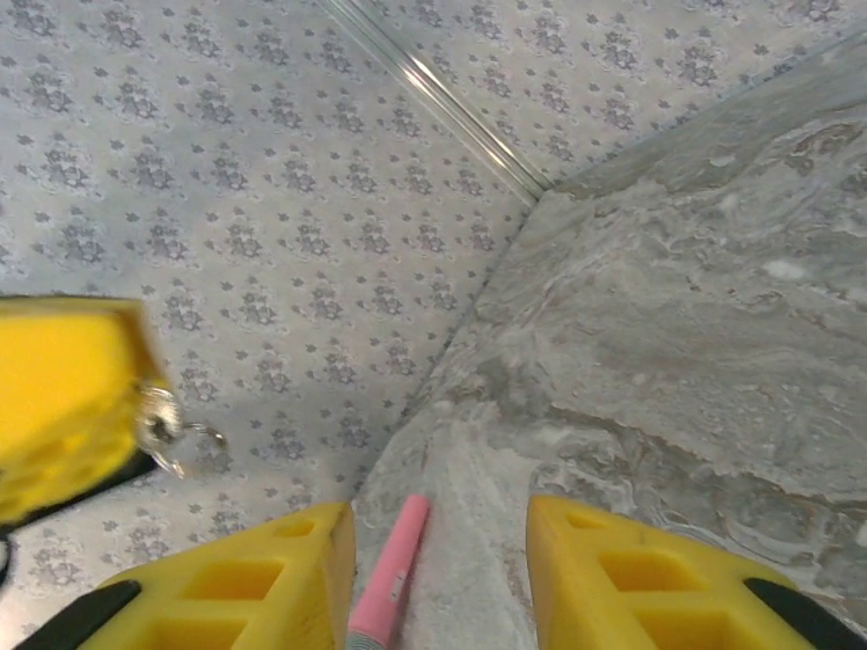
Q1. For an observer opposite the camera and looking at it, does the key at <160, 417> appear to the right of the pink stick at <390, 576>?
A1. yes

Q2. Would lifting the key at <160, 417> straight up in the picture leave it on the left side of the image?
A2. yes

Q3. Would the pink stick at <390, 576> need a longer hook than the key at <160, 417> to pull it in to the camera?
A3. yes

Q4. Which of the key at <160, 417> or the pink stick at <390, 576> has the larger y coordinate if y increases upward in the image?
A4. the key

